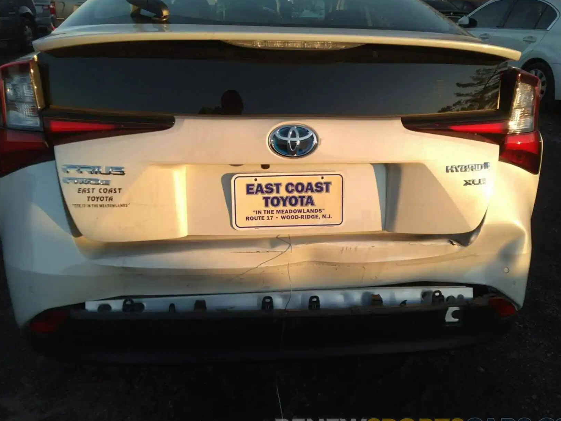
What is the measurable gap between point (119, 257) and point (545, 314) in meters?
2.29

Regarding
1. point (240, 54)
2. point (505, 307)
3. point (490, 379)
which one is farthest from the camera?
point (490, 379)

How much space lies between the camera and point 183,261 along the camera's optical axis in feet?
6.16

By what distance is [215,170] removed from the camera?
1.83 m

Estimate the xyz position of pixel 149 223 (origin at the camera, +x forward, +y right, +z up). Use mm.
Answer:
(1849, -428, -42)

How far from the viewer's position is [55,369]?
2.50m

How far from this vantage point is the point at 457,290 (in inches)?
80.5

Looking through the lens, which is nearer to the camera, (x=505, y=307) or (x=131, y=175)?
(x=131, y=175)

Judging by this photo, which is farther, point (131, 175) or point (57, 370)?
point (57, 370)

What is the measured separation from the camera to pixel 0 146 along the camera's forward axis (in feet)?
6.35

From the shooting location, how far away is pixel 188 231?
1.88 m

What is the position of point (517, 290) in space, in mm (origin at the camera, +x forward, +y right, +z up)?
(2128, 898, -301)

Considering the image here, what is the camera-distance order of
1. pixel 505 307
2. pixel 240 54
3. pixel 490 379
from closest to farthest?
pixel 240 54, pixel 505 307, pixel 490 379

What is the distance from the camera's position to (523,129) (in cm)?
205

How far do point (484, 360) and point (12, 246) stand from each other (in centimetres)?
208

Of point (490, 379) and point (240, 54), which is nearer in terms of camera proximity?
point (240, 54)

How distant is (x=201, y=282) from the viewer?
1.90 m

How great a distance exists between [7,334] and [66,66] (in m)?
1.55

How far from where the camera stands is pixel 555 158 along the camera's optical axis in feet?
19.2

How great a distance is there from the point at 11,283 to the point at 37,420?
621 mm

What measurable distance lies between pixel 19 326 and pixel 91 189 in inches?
24.6

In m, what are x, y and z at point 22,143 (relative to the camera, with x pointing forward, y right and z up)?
(1.88, -0.86, 0.22)

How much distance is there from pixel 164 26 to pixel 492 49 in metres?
1.11
